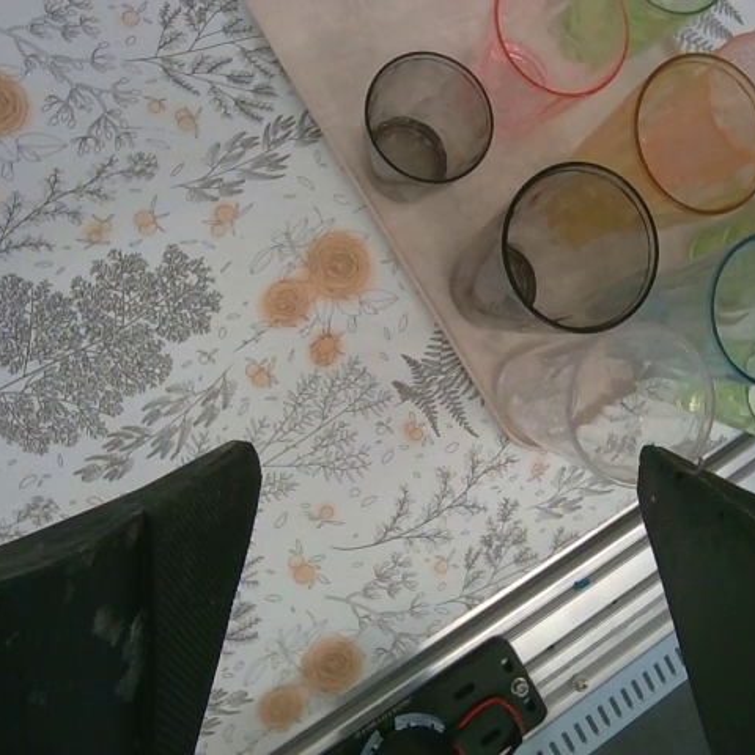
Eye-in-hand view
Input: Which direction and how far sideways to align the fingertips with the tray near (329, 43)?
Output: 0.079 metres to the left.
Input: What is the projected distance from the fingertips to the tray near (329, 43) along the approach direction?
Output: 0.346 metres.
